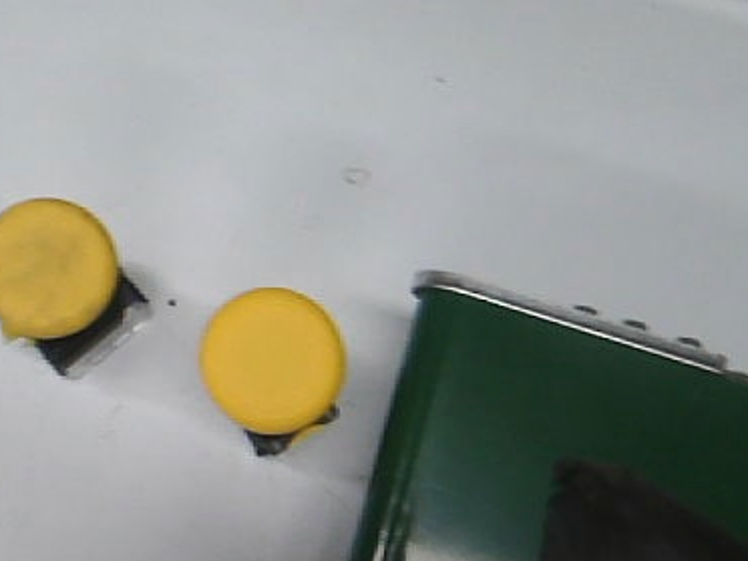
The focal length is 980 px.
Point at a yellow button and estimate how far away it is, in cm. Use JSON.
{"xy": [270, 346], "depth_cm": 25.6}
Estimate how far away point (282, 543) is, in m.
0.317
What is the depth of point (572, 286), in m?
0.335
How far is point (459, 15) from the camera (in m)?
0.357
